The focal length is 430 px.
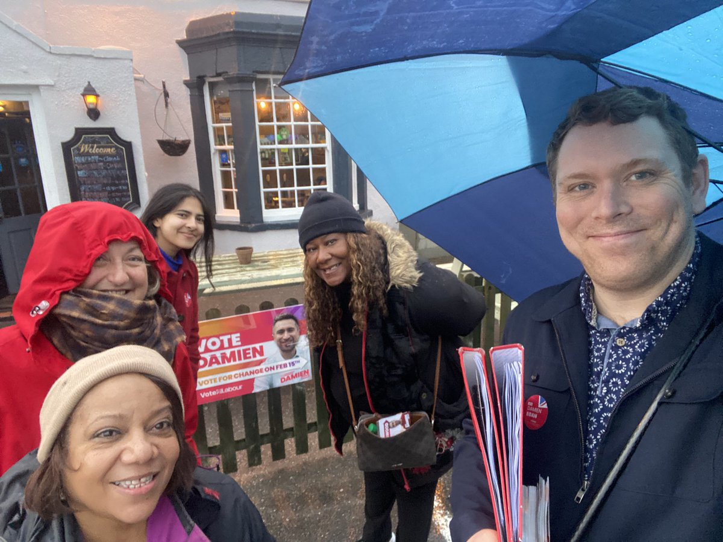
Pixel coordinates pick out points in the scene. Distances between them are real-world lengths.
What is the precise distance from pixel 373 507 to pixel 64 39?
787cm

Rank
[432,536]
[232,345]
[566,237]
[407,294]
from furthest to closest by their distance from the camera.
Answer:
[232,345] > [432,536] > [407,294] > [566,237]

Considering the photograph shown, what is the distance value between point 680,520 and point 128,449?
133cm

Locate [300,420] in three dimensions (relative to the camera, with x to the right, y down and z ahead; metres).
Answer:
(-0.53, 1.30, 3.73)

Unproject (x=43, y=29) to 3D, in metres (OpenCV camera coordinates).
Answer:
(-4.75, -3.61, 6.40)

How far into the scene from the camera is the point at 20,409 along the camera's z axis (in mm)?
1567

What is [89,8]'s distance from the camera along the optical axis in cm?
661

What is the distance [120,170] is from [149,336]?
231 inches

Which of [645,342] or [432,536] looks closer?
[645,342]

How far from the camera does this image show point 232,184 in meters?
8.24

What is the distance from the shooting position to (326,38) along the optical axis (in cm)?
119

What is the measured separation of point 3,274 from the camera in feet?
21.2

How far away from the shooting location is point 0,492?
123cm

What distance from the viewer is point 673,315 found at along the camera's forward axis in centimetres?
111

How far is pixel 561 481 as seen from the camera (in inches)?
46.2

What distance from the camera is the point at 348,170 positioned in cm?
863

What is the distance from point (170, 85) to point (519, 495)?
8.38 metres

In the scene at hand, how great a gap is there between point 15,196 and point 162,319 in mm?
6485

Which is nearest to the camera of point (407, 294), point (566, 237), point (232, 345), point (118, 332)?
point (566, 237)

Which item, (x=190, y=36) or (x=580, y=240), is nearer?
(x=580, y=240)

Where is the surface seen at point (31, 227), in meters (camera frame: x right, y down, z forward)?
(-5.17, -0.68, 6.70)

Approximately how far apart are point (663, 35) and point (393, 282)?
4.42ft

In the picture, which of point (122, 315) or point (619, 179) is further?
point (122, 315)
